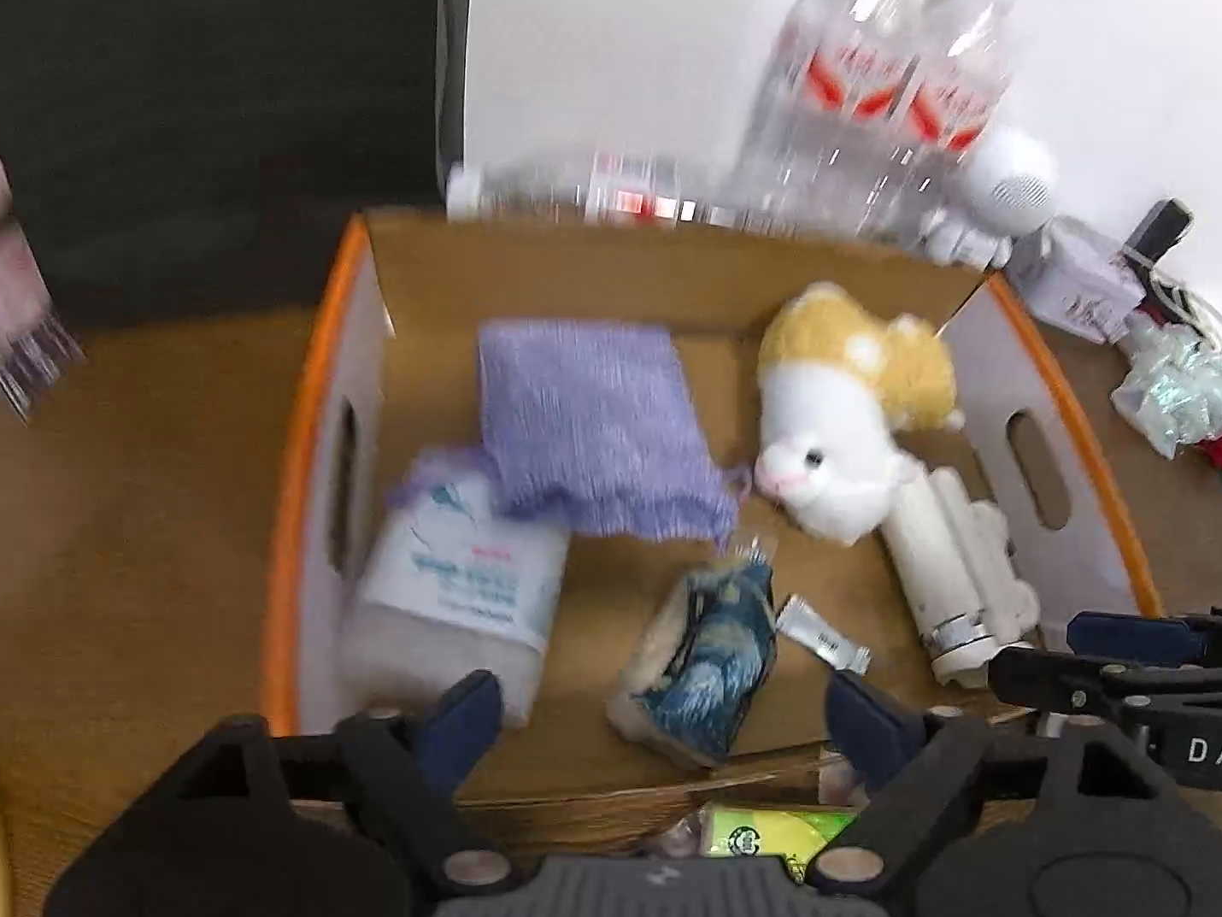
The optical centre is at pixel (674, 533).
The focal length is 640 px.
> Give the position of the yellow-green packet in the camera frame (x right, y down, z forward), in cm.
(3.5, 10.1, 19.1)
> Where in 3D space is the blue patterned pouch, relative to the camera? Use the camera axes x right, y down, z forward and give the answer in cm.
(1.3, 4.6, 21.3)
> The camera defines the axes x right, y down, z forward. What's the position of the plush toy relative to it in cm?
(7.3, -3.7, 24.6)
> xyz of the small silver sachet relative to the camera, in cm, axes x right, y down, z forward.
(6.1, 4.4, 24.7)
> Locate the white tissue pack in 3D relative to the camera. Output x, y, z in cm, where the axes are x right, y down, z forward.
(-6.1, 1.8, 18.8)
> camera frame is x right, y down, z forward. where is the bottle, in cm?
(-2.2, -15.5, 27.9)
